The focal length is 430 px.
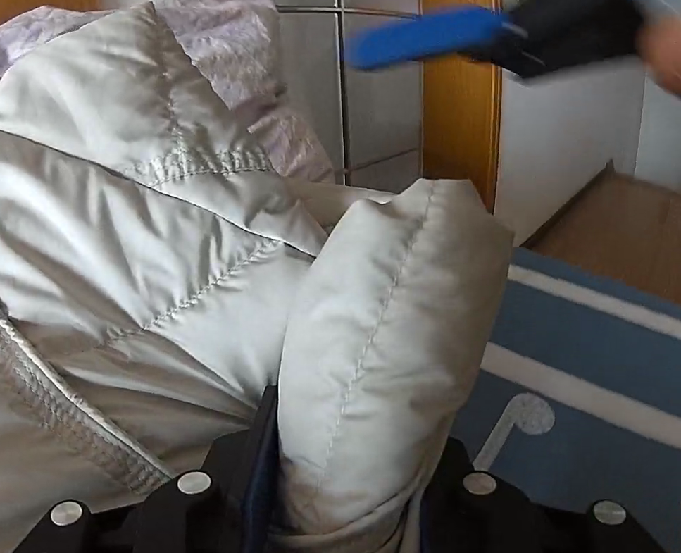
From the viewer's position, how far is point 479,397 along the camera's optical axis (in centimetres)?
24.9

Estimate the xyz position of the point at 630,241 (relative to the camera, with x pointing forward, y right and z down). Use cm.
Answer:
(193.1, 154.9, -20.2)

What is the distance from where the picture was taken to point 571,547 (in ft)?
0.188

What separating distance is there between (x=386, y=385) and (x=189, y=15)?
549 millimetres

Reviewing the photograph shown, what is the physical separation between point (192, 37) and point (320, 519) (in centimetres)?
54.5

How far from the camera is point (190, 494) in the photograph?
0.067 metres

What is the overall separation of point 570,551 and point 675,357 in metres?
0.309

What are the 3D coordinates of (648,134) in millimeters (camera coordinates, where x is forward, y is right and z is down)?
(2688, 2471, -1170)

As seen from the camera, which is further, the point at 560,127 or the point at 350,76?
the point at 560,127

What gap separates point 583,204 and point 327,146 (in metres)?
1.927

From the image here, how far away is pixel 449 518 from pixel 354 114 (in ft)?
4.247

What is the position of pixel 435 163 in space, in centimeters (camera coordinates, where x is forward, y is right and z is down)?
(154.0, 35.1, -42.2)

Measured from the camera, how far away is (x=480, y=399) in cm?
24.9

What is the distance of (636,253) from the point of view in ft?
5.940

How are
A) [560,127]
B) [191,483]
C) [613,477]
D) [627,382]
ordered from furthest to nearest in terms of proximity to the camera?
[560,127] > [627,382] > [613,477] > [191,483]

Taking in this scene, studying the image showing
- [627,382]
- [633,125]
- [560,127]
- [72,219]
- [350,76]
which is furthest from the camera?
[633,125]

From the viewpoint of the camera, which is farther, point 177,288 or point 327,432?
point 177,288

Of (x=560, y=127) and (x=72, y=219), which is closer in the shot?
(x=72, y=219)

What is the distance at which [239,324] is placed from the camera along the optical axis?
113 millimetres

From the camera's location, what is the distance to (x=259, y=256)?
0.396 ft

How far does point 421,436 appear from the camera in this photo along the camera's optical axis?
77mm

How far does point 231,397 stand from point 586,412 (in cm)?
22.5

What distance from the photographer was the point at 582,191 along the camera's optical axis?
2.259 metres
